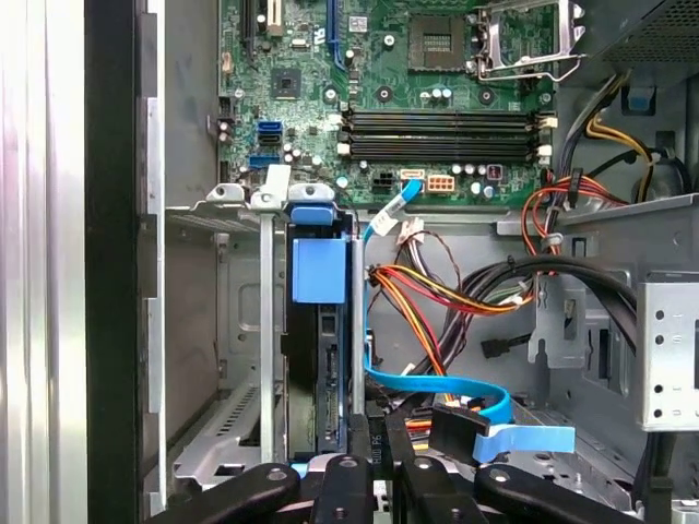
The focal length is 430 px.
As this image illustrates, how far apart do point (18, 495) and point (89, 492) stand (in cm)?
25.4

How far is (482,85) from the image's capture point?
1.029 feet

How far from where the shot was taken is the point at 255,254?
0.327 meters

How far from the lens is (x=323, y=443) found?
180mm

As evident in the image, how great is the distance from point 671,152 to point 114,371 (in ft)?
1.278

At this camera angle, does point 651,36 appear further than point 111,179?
Yes

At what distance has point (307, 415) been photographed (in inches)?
7.06

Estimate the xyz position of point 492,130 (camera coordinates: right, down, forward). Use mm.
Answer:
(102, -98, 308)

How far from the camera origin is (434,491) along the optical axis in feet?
0.311

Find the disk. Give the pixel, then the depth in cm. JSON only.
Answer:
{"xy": [322, 349], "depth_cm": 18.0}

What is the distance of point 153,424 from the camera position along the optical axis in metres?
0.165

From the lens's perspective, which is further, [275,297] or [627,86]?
[627,86]

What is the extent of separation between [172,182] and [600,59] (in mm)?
282

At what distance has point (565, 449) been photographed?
130 mm

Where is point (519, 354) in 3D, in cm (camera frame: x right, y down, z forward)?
(13.1, 6.7, 33.2)

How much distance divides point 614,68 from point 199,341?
335mm

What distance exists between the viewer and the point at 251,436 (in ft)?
0.738

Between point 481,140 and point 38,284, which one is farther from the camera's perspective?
point 38,284
